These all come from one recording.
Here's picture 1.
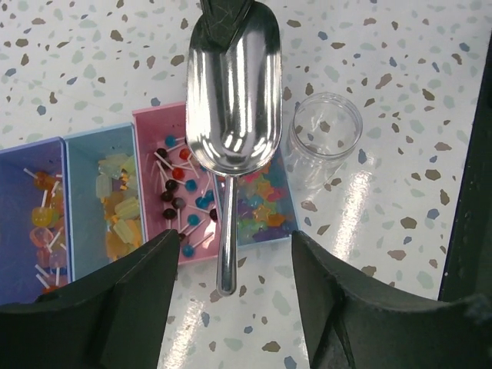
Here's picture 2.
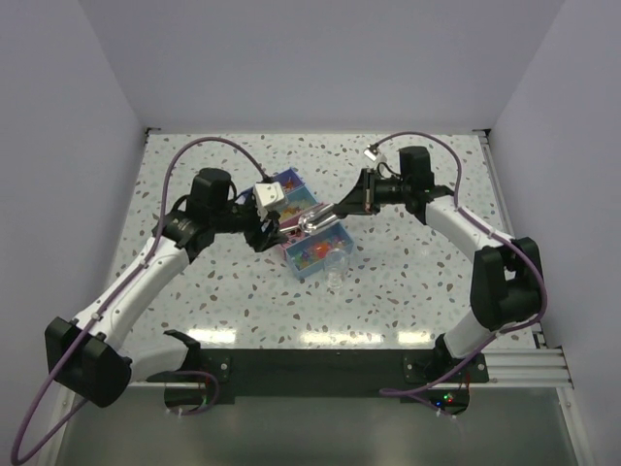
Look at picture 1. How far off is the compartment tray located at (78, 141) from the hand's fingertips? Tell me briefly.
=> The distance from the fingertips to the compartment tray located at (78, 141) is 0.258m.
